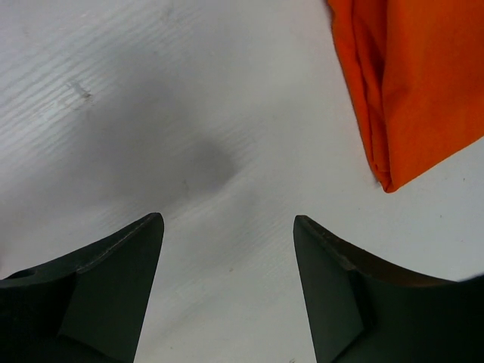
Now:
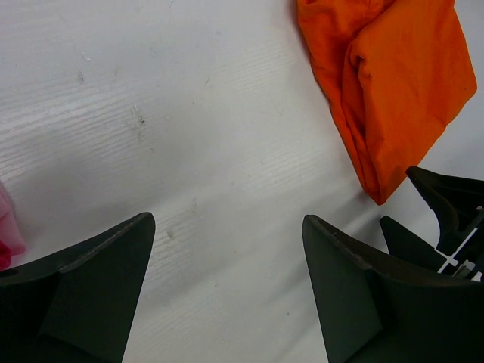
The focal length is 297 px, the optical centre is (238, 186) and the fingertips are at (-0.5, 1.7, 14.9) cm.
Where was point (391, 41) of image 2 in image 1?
out of view
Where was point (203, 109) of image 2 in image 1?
[172, 58]
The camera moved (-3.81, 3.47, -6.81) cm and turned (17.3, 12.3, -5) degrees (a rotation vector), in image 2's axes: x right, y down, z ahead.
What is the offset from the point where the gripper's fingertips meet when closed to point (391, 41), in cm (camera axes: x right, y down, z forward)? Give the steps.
Same point in image 1: out of view, so can't triangulate
Estimated depth ≈ 29.2 cm
Right of the camera ≈ 15.2 cm
Down from the camera ≈ -14.4 cm
From the fingertips = (right, down, depth) − fingertips = (15.2, -14.4, 29.2) − (-0.5, 1.7, 14.9) = (15.7, -16.1, 14.3) cm
Would closing now pinch that exact spot? no
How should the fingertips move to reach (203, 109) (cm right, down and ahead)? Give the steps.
Same point in image 1: (172, 58)
Lens distortion: small
Without the rotation = (172, 58) rotated by (-17.3, -12.3, 5) degrees = (117, 142)
Disparity in x = 117 − 203 = -86 px
Pixels from centre = 117 − 238 = -121 px
Depth = (focal length × move right − pixels from centre × move ahead) ÷ disparity = (297 × (-3.81) − (-121) × (-6.81)) ÷ (-86) = (-1131.57 − 824.01) ÷ (-86) = -1955.58 ÷ (-86) = 22.7 cm
Right of the camera = (x − centre x) × depth ÷ focal length = (203 − 238) × 22.7 ÷ 297 = -2.7 cm
Down from the camera = (y − centre y) × depth ÷ focal length = (109 − 186) × 22.7 ÷ 297 = -5.9 cm
From the fingertips = (right, down, depth) − fingertips = (-2.7, -5.9, 22.7) − (-0.5, 1.7, 14.9) = (-2.2, -7.6, 7.8) cm
Would closing now pinch that exact spot? no
